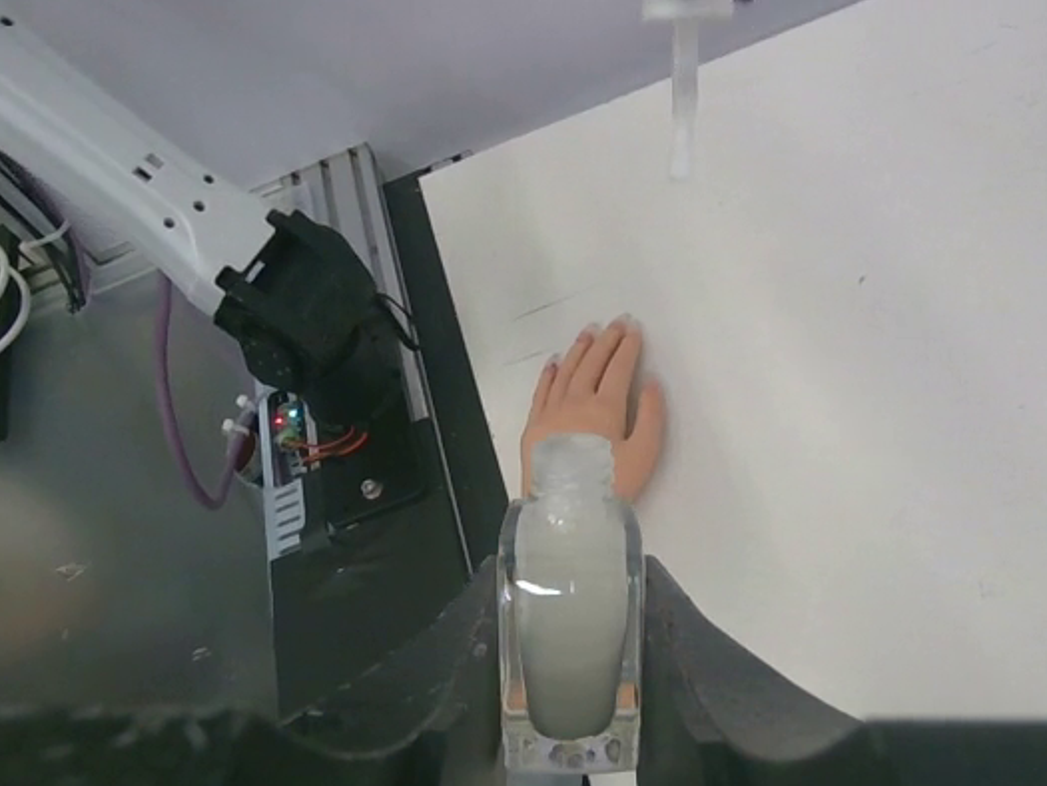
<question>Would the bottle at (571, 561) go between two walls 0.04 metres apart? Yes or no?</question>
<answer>Yes</answer>
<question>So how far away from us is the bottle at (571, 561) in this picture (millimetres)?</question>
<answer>That's 112 millimetres.</answer>
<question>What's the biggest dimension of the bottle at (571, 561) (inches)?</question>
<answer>Around 1.9 inches long.</answer>
